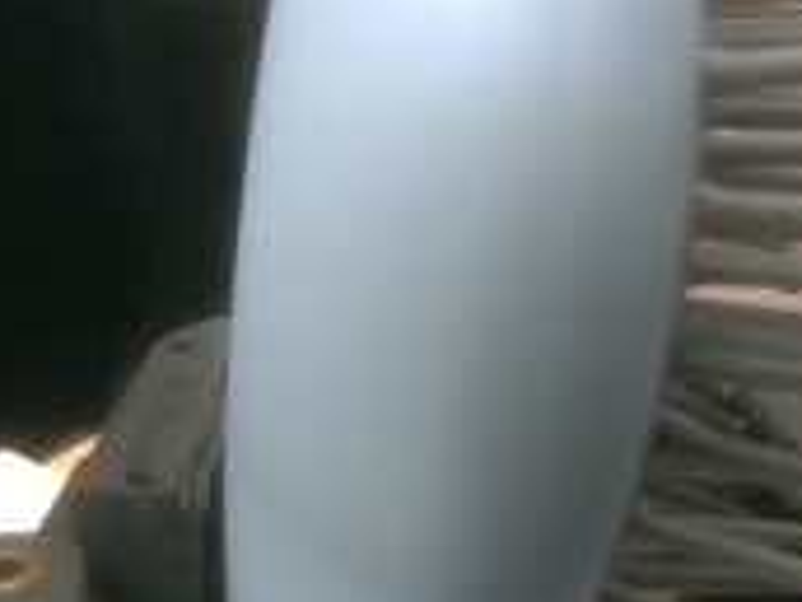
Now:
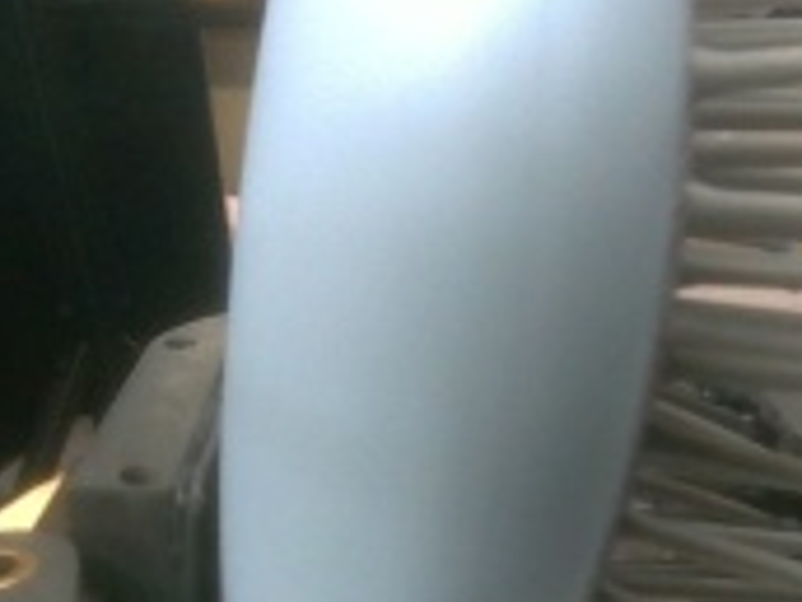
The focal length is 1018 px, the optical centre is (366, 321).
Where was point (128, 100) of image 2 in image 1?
[204, 98]
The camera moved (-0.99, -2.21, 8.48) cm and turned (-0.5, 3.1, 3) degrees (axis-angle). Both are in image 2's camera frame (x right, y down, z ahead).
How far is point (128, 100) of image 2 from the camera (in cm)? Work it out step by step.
In image 1: (204, 98)
Lens distortion: small
Without the rotation = (204, 98) rotated by (0.5, -3.1, -3) degrees = (135, 97)
Parallax in x = 135 - 128 = 7 px, too small to triangulate
Estimated depth ~ 138.4 cm
